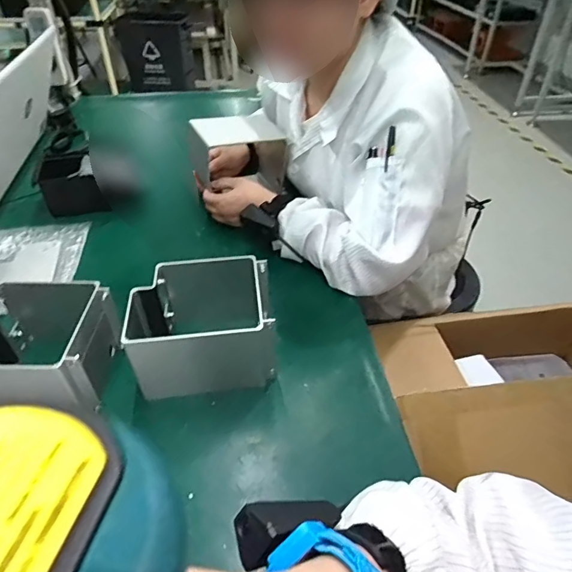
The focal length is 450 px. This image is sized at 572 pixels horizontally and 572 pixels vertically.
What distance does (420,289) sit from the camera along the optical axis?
33.54 inches

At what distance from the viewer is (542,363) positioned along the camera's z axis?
2.900 feet

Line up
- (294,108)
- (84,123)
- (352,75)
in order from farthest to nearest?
(84,123)
(294,108)
(352,75)

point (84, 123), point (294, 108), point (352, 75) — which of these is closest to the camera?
point (352, 75)

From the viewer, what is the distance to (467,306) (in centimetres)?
101.9

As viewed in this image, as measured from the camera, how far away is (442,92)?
60.3 cm

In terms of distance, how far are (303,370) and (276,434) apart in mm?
87

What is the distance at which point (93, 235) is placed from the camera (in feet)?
2.526

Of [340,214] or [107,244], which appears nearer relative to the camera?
[340,214]

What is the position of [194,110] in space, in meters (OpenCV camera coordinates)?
(-0.265, -0.511, 1.294)

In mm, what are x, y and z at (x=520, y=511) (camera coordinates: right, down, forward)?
(160, 154, 305)

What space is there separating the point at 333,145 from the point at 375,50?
0.463ft

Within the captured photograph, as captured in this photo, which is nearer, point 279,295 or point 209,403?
point 209,403

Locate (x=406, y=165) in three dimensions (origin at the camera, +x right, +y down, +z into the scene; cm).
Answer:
(15.9, -15.8, 58.8)

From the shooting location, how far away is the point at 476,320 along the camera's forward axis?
0.818 metres

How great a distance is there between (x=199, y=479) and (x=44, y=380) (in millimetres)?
184

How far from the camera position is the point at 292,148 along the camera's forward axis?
779 mm

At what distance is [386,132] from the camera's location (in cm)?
58.8

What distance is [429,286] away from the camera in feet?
2.830

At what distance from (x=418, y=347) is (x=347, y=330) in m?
0.162

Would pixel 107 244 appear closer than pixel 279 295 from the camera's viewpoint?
No

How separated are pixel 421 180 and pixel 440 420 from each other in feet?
1.001

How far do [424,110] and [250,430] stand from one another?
46.7cm
